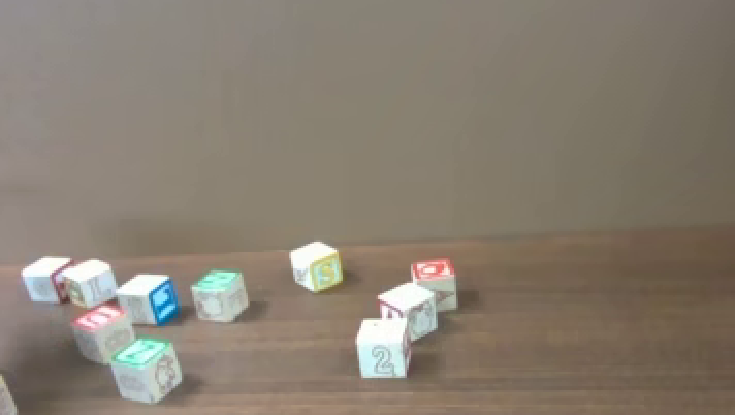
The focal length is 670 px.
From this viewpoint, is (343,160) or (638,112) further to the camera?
(343,160)

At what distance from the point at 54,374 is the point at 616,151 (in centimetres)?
48.0

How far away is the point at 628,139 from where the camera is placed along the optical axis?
0.568m

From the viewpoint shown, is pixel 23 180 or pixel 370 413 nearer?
pixel 370 413

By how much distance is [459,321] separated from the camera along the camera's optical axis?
1.610ft

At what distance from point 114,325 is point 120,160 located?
198 mm

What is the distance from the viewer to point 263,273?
0.612m

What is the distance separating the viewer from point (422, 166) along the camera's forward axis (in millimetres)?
605

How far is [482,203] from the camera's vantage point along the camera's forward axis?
0.610m

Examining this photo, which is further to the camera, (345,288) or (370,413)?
(345,288)

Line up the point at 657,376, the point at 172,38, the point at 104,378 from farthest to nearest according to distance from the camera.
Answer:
the point at 172,38, the point at 104,378, the point at 657,376

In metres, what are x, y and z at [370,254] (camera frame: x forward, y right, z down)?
(0.621, 0.005, 0.045)

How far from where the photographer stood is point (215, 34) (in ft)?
1.938

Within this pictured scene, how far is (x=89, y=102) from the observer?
631 millimetres

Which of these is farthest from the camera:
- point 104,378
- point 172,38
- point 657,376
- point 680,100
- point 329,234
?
point 329,234

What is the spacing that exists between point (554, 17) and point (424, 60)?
11.2 cm

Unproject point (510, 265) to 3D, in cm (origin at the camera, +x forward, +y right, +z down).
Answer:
(56.7, 12.5, 5.0)

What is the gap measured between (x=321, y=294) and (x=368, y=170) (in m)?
0.124

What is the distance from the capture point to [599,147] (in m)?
0.574

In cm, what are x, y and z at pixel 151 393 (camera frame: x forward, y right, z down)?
(44.3, -13.9, 12.1)

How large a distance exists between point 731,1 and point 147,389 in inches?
20.53

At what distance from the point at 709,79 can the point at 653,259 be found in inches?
6.19

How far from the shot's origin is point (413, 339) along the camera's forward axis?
1.553ft
